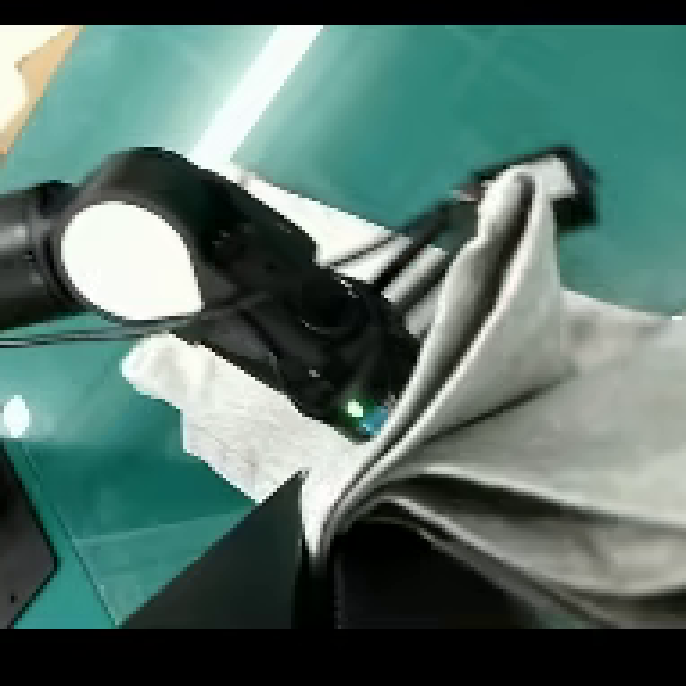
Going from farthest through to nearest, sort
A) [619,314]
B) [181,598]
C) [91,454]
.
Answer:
[91,454] → [619,314] → [181,598]

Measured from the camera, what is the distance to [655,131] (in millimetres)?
458

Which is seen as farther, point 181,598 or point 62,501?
point 62,501

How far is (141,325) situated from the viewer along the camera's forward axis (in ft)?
1.300

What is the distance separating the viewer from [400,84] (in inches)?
21.93

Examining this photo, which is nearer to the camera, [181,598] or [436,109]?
[181,598]

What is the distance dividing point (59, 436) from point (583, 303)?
0.445 meters

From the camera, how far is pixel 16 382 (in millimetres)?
725

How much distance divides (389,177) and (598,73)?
137 millimetres

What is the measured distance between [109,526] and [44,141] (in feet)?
1.238

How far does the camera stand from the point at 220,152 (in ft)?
2.094

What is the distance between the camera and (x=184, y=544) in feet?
1.917

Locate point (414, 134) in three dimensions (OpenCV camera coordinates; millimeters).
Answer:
(46, -134, 542)

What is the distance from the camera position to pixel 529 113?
1.644 ft

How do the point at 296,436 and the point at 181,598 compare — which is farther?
the point at 296,436

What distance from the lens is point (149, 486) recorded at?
616 mm

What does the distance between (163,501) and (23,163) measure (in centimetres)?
38.9

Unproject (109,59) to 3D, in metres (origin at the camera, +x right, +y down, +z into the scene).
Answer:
(-0.210, -0.255, 0.735)

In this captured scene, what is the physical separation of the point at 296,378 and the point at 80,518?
0.334 metres

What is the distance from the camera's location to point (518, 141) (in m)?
0.501

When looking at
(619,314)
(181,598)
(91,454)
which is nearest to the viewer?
(181,598)

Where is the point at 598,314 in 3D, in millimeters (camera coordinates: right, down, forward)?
(137, -15, 457)

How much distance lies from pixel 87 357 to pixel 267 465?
216 mm
